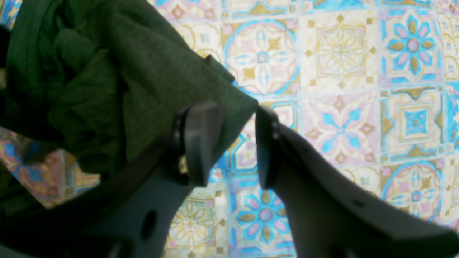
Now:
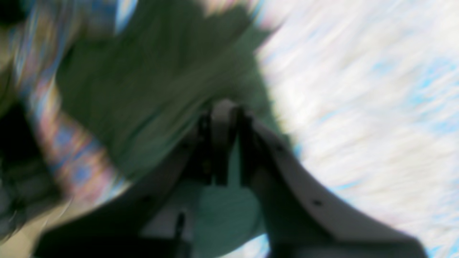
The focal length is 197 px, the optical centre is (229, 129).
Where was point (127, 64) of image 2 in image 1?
[38, 54]
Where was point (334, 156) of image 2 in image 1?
[263, 68]
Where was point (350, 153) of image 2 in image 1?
[276, 60]
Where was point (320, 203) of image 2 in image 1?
on the gripper
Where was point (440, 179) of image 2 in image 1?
[372, 53]
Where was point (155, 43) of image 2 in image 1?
[54, 25]
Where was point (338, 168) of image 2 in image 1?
[271, 78]
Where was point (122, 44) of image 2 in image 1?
[27, 37]
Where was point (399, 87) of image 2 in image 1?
out of view
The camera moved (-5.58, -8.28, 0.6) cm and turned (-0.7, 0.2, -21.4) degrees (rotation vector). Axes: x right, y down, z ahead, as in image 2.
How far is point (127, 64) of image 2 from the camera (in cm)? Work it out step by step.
In image 1: (38, 54)
Lens distortion: small
Without the rotation = (38, 54) rotated by (0.7, -0.2, 21.4) degrees = (77, -14)
Shift in y = -14 - 64 = -78 px
Pixels from centre = -14 - 129 = -143 px
Depth = (focal length * move down - pixels from centre * move ahead) / shift = (197 * (-8.28) - (-143) * 0.6) / (-78) = (-1631.16 - (-85.8)) / (-78) = -1545.36 / (-78) = 19.8 cm
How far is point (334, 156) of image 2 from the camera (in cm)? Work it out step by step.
In image 1: (263, 68)
Lens distortion: small
Without the rotation = (263, 68) rotated by (0.7, -0.2, 21.4) degrees = (283, 82)
Shift in y = 82 - 156 = -74 px
Pixels from centre = 82 - 129 = -47 px
Depth = (focal length * move down - pixels from centre * move ahead) / shift = (197 * (-8.28) - (-47) * 0.6) / (-74) = (-1631.16 - (-28.2)) / (-74) = -1602.96 / (-74) = 21.7 cm
